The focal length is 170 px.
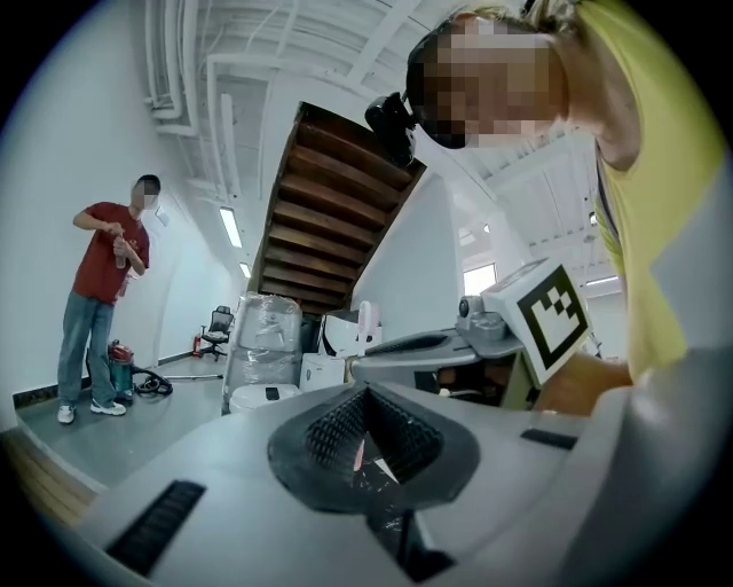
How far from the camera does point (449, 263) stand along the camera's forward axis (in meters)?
1.248

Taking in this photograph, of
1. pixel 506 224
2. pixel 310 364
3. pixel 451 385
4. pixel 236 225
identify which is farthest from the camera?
pixel 236 225

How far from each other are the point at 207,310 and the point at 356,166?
421.5 centimetres

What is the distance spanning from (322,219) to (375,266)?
89.0cm

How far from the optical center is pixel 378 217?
1839 mm

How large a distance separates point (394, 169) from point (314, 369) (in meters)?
1.864

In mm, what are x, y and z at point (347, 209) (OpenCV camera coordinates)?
(-196, -893, 1698)

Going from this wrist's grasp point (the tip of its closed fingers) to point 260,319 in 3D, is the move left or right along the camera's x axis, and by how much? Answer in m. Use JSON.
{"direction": "left", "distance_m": 0.824}

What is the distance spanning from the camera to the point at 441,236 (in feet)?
4.470

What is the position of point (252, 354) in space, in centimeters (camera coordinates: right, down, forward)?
(-85.1, 45.5, 111.7)

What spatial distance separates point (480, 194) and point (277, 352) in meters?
2.466

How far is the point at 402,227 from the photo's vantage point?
1883 millimetres

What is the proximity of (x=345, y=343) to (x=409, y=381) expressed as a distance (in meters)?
1.343

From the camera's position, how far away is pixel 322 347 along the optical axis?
59.04 inches

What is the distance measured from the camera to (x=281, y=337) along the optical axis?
124.9cm

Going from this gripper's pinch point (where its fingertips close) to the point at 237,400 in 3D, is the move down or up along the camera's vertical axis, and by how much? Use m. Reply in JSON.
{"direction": "down", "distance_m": 0.537}

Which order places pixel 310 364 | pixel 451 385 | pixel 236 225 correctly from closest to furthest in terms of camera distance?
1. pixel 451 385
2. pixel 310 364
3. pixel 236 225

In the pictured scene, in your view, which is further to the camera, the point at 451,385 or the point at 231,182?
the point at 231,182

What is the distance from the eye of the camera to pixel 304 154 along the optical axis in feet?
4.100

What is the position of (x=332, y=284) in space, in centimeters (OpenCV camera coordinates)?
(-48.2, -13.3, 244.4)

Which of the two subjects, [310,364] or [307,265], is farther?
[307,265]

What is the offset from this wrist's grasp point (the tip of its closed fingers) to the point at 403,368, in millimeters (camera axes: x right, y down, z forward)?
(21, 4, 15)

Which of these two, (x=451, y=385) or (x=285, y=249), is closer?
(x=451, y=385)

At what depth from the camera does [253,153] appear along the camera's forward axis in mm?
1401

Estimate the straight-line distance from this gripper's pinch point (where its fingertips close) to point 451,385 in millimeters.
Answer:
65

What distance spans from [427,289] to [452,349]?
1.343 meters

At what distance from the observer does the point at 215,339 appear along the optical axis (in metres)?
2.971
